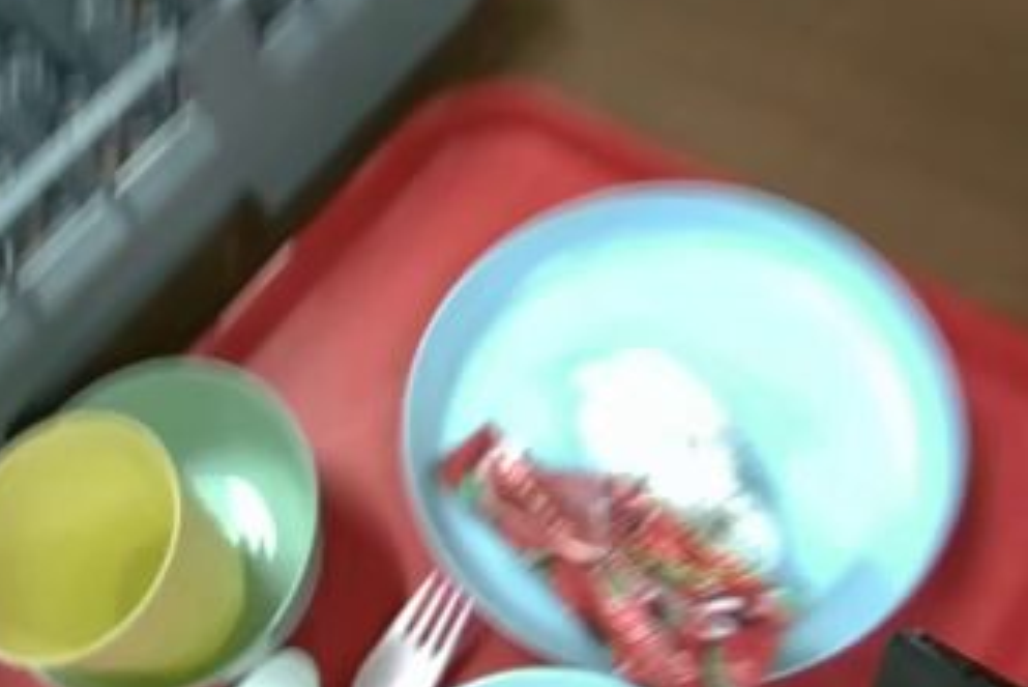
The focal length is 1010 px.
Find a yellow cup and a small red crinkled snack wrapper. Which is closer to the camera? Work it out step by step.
Yellow cup: pixel (91, 554), depth ≈ 34.1 cm
Small red crinkled snack wrapper: pixel (672, 601), depth ≈ 29.9 cm
Compare the depths: 29.9 < 34.1
Closer to the camera: small red crinkled snack wrapper
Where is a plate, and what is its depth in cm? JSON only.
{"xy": [706, 275], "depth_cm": 38.7}
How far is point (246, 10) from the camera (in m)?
0.391
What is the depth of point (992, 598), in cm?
31.6
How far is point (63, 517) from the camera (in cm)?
33.2
